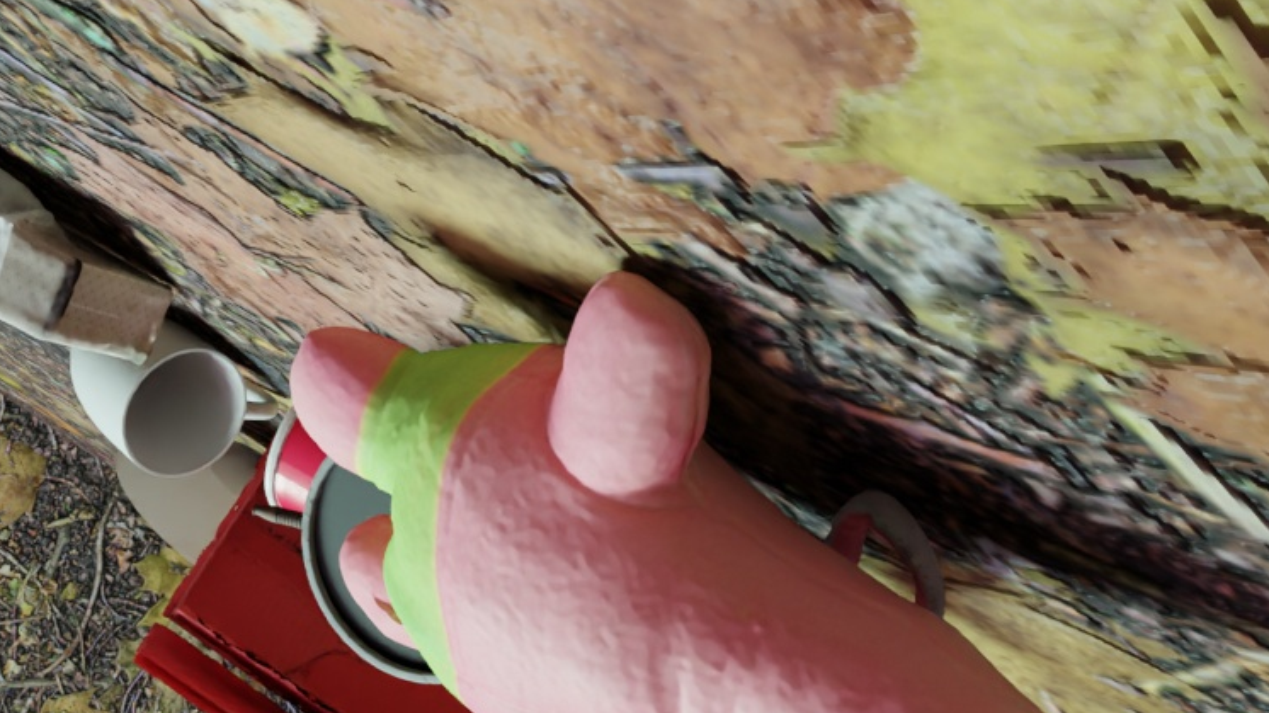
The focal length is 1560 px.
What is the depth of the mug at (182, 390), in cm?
82.7
